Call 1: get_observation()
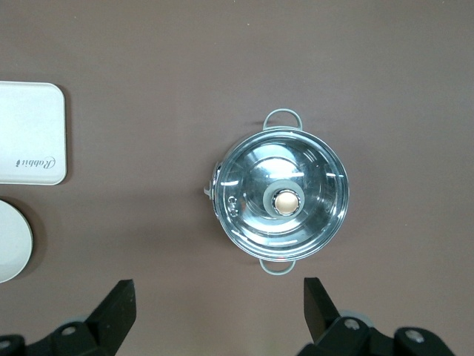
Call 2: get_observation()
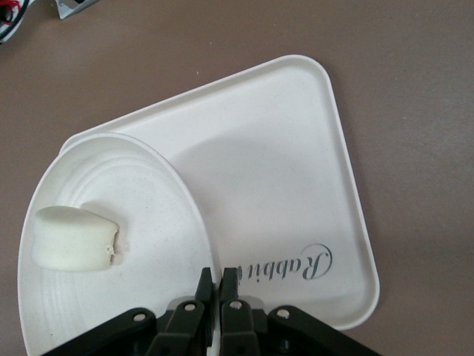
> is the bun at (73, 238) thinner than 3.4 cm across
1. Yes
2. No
2.
